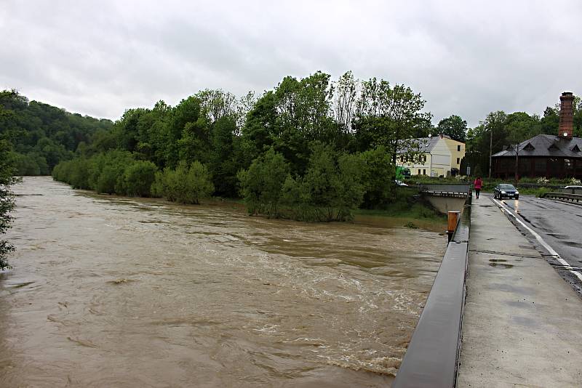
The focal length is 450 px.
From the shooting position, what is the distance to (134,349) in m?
8.39

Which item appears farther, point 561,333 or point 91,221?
point 91,221

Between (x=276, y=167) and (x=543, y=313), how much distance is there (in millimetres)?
35127

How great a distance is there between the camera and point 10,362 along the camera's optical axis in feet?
25.9

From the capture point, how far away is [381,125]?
52.0 meters

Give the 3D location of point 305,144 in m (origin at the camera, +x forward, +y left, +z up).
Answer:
(52.56, -1.66, 5.76)

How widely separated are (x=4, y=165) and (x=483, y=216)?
2106 centimetres

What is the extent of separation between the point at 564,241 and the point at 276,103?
44.2 metres

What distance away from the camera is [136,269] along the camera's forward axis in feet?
49.9

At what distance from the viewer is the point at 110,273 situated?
47.7ft

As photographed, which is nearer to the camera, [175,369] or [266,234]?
[175,369]

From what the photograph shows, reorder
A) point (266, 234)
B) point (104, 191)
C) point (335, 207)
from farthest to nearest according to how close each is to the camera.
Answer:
point (104, 191) → point (335, 207) → point (266, 234)

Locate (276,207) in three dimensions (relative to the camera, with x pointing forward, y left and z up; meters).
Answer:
(39.66, 1.26, -1.19)

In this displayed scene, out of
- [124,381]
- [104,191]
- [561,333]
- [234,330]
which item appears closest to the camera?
[561,333]

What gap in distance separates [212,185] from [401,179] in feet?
85.5

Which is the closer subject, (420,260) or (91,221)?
(420,260)

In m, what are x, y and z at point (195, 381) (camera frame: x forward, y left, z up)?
(7.22, 1.54, -3.02)

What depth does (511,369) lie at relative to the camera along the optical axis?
14.7ft

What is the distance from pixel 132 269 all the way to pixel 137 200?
42684 millimetres

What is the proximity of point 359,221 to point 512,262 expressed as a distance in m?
30.0

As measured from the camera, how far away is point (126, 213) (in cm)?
3619

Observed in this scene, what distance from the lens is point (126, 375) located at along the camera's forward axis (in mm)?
7387

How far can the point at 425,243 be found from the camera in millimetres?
25766
